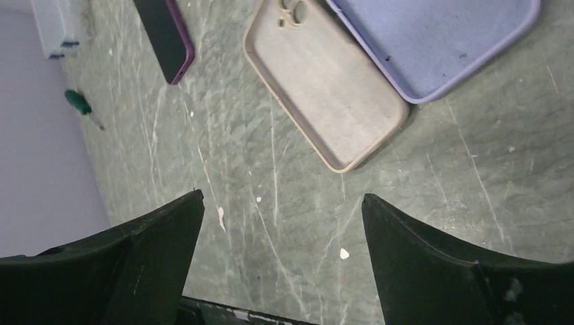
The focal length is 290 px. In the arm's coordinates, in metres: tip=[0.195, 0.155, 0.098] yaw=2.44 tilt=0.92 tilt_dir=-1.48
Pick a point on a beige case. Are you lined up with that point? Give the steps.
Beige case: pixel (343, 105)
Where the gripper would land if lowered vertically: (371, 161)
Gap right in the image ≈ -0.024 m
Gap up in the image ≈ 0.039 m
Image right, in the arm's axes = (cos(yaw), sin(yaw)) = (cos(2.44), sin(2.44)) = (-0.764, 0.645)
Image up, in the arm's axes = (-sin(yaw), cos(yaw)) = (-0.645, -0.764)
Move = gap right * image right + gap up * image up = -0.024 * (-0.764, 0.645) + 0.039 * (-0.645, -0.764) = (-0.007, -0.045) m
Goal = tip + move = (0.195, 0.155) + (-0.007, -0.045) = (0.188, 0.110) m
Distance to move = sqrt((-0.007)^2 + (-0.045)^2) = 0.046 m
Lined up (within 0.02 m)? 0.046 >= 0.02, so no
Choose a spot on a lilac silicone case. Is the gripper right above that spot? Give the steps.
Lilac silicone case: pixel (429, 40)
Where the gripper would land if lowered vertically: (371, 161)
Gap right in the image ≈ 0.033 m
Gap up in the image ≈ 0.079 m
Image right, in the arm's axes = (cos(yaw), sin(yaw)) = (cos(2.44), sin(2.44)) = (-0.764, 0.645)
Image up, in the arm's axes = (-sin(yaw), cos(yaw)) = (-0.645, -0.764)
Move = gap right * image right + gap up * image up = 0.033 * (-0.764, 0.645) + 0.079 * (-0.645, -0.764) = (-0.076, -0.039) m
Goal = tip + move = (0.195, 0.155) + (-0.076, -0.039) = (0.119, 0.116) m
Distance to move = sqrt((-0.076)^2 + (-0.039)^2) = 0.085 m
Lined up (within 0.02 m)? 0.085 >= 0.02, so no
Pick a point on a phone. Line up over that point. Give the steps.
Phone: pixel (162, 22)
Where the gripper would land if lowered vertically: (371, 161)
Gap right in the image ≈ -0.275 m
Gap up in the image ≈ 0.124 m
Image right, in the arm's axes = (cos(yaw), sin(yaw)) = (cos(2.44), sin(2.44)) = (-0.764, 0.645)
Image up, in the arm's axes = (-sin(yaw), cos(yaw)) = (-0.645, -0.764)
Move = gap right * image right + gap up * image up = -0.275 * (-0.764, 0.645) + 0.124 * (-0.645, -0.764) = (0.130, -0.272) m
Goal = tip + move = (0.195, 0.155) + (0.130, -0.272) = (0.325, -0.117) m
Distance to move = sqrt(0.130^2 + (-0.272)^2) = 0.301 m
Already lined up (within 0.02 m)? 0.301 >= 0.02, so no
